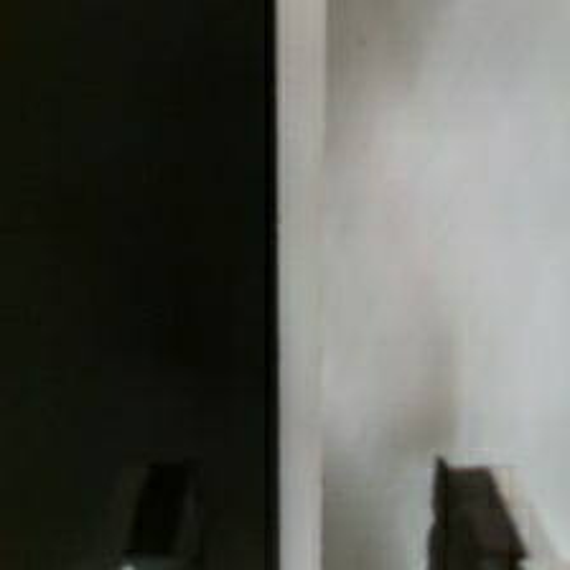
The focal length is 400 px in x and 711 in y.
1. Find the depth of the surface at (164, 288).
That's 88 mm.
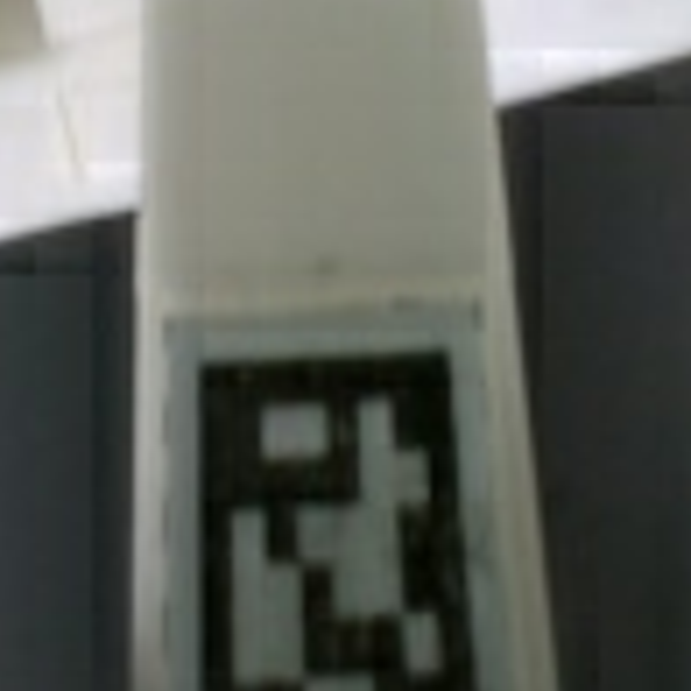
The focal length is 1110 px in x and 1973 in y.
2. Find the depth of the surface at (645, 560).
That's 287 mm.
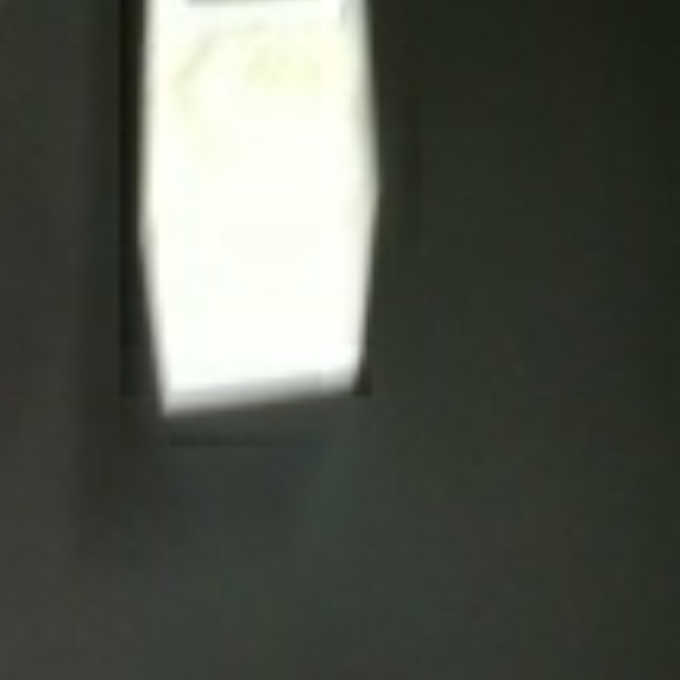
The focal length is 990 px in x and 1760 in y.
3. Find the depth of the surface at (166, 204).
That's 134 mm.
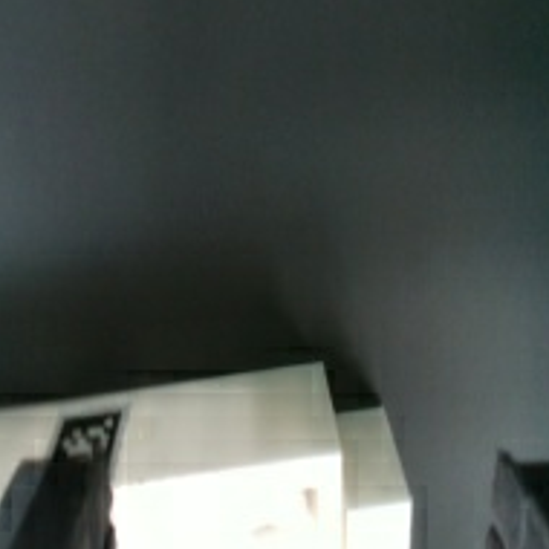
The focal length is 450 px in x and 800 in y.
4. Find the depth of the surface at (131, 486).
That's 140 mm.
